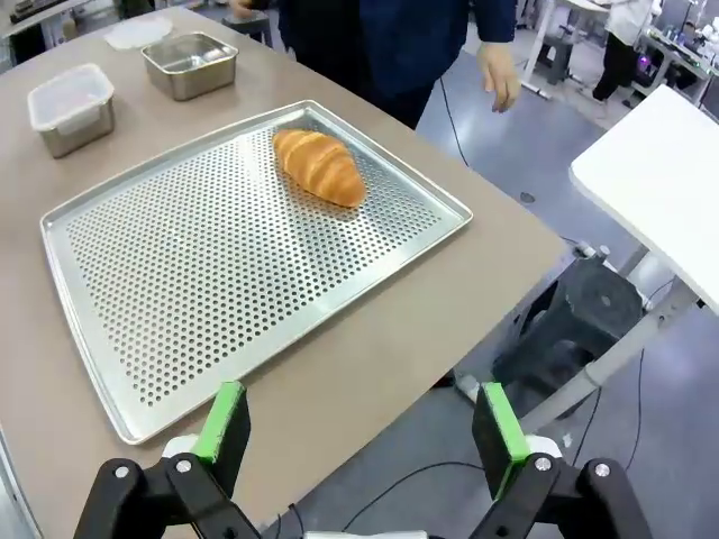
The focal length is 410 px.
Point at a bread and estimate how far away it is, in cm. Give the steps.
Position in the image: (312, 157)
Opposite edges: (308, 190), (333, 138)
Apparent size = √((333 - 308)² + (190 - 138)²) = 58 px
True size ≈ 6.4 cm
Depth = focal length · true size / apparent size = 410 · 6.4 / 58 = 45.2 cm
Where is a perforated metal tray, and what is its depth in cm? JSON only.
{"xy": [196, 263], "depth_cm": 36.8}
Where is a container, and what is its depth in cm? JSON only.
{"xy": [79, 124], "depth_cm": 43.6}
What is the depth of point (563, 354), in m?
1.245
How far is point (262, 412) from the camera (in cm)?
29.2
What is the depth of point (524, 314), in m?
1.387
